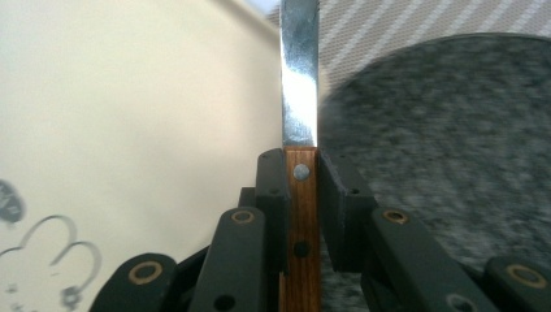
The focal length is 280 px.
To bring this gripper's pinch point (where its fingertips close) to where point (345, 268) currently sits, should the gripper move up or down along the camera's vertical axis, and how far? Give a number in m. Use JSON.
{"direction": "down", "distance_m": 0.024}

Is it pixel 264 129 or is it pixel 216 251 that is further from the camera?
pixel 264 129

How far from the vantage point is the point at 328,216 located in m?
0.085

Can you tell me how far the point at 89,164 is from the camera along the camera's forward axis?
0.163 metres

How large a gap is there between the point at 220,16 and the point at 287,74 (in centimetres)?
9.6

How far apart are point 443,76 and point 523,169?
5.8 cm

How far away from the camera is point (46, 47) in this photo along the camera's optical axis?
17.5cm

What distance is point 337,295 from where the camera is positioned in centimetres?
12.1

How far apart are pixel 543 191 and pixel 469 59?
0.071 meters

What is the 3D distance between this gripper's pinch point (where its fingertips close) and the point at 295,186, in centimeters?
1.8

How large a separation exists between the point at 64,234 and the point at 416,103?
0.659ft

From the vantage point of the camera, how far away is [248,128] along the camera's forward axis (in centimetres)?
15.6

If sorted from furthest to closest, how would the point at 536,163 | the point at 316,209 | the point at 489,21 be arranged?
the point at 489,21 > the point at 536,163 > the point at 316,209

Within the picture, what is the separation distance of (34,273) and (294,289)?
0.155m

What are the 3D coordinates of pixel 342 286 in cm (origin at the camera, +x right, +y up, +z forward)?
(2.8, -5.5, 11.9)

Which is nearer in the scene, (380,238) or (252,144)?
(380,238)

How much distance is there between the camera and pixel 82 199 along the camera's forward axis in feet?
0.525

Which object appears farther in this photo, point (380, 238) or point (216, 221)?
point (216, 221)

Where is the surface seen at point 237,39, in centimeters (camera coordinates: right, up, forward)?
(-2.2, 6.7, 16.3)

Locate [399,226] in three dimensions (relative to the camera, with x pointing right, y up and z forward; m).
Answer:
(0.029, -0.017, 0.066)

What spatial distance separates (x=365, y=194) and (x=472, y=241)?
3.65 inches

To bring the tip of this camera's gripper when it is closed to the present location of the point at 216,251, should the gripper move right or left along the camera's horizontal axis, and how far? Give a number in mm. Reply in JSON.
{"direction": "left", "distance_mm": 21}

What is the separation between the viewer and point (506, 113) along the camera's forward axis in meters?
0.134

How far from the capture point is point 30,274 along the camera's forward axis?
15.6cm

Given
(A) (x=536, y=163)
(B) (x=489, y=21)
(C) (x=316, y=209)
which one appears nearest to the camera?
(C) (x=316, y=209)

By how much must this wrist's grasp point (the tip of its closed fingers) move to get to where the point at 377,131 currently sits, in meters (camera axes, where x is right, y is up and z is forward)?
(0.040, 0.018, 0.023)

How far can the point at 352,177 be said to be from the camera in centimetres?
8.1
